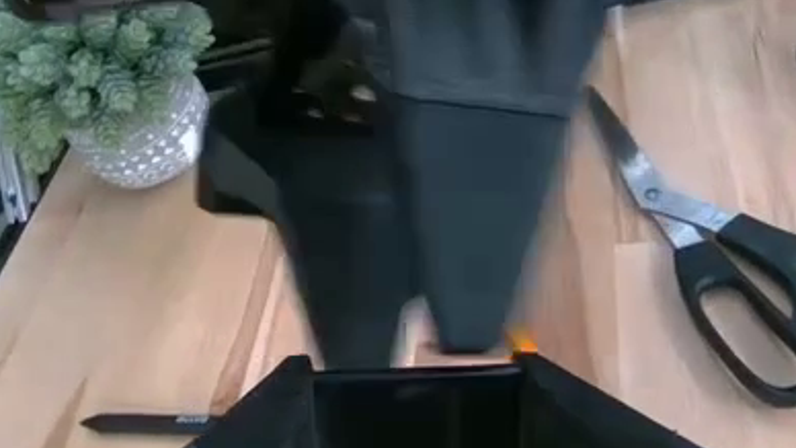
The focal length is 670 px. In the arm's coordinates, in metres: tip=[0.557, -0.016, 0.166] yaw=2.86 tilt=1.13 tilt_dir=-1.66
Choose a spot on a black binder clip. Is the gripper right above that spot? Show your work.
Black binder clip: pixel (415, 424)
Going straight down, the gripper lands at: (415, 378)
Gap right in the picture ≈ 0.001 m
Gap up in the picture ≈ -0.010 m
Picture right, in the arm's axes = (cos(yaw), sin(yaw)) = (cos(2.86), sin(2.86)) = (-0.961, 0.278)
Picture up, in the arm's axes = (-sin(yaw), cos(yaw)) = (-0.278, -0.961)
Move = gap right × picture right + gap up × picture up = 0.001 × (-0.961, 0.278) + (-0.010) × (-0.278, -0.961) = (0.002, 0.010) m
New position = tip + move = (0.557, -0.016) + (0.002, 0.010) = (0.559, -0.006) m
Distance to move = √(0.002² + 0.010²) = 0.010 m
Lined up (within 0.02 m)? 0.010 < 0.02, so yes
